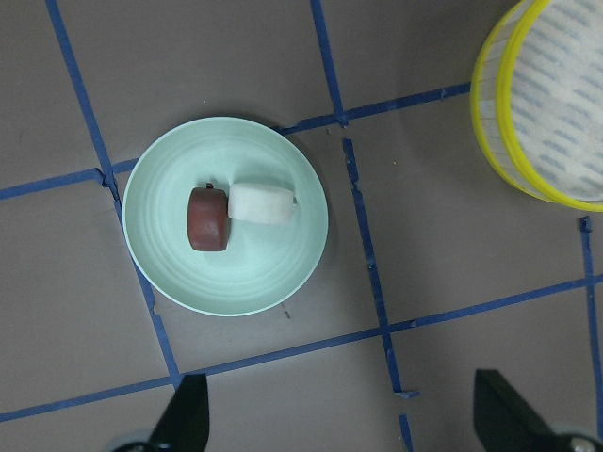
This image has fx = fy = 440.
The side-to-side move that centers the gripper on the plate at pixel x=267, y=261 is five centimetres left.
